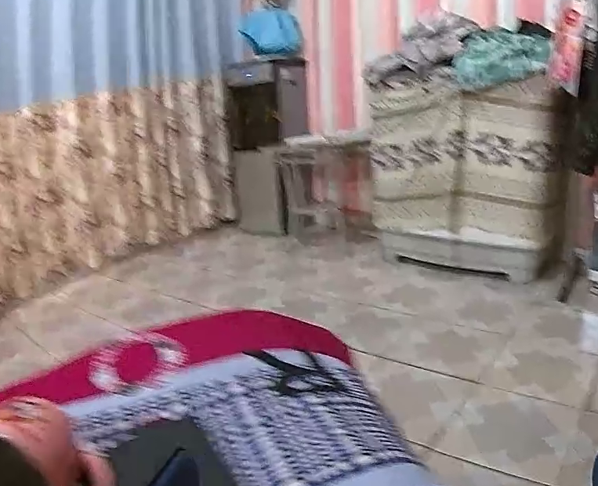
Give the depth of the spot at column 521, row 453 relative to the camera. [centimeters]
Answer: ~90 centimeters
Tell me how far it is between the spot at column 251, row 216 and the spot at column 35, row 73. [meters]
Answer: ~1.52 meters
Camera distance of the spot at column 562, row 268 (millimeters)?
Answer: ~1889 millimeters
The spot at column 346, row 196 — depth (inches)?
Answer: ~104 inches
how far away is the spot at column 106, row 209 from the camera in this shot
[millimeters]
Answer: ~2494 millimeters
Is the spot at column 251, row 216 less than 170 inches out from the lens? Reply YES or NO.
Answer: YES
